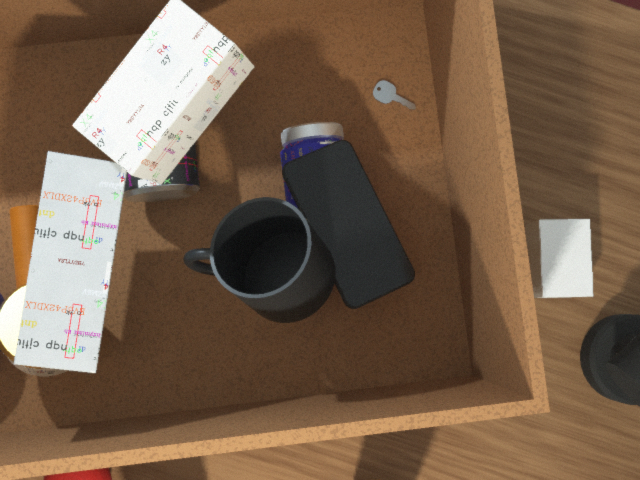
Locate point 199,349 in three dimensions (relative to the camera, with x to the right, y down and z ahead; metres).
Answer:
(-0.118, 0.107, 0.816)

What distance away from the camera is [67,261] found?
64.7 cm

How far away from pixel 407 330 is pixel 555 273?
0.152 meters

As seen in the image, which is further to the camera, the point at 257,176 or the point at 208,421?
the point at 257,176

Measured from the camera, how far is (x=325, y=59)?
0.842 metres

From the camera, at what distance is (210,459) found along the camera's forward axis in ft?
2.659

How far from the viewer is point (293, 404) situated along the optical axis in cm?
75.3

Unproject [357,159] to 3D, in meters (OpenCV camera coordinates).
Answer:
(0.035, -0.074, 0.769)

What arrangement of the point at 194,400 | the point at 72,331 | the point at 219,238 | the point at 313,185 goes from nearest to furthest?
1. the point at 72,331
2. the point at 219,238
3. the point at 313,185
4. the point at 194,400

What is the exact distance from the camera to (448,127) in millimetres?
794

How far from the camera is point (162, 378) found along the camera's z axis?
0.813 metres

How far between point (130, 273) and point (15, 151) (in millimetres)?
168

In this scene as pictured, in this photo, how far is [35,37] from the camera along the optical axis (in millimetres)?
815

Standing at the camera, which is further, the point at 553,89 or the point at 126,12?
the point at 553,89

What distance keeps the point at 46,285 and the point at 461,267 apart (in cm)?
38.8

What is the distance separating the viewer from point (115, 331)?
32.10 inches

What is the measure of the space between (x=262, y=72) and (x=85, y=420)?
386mm
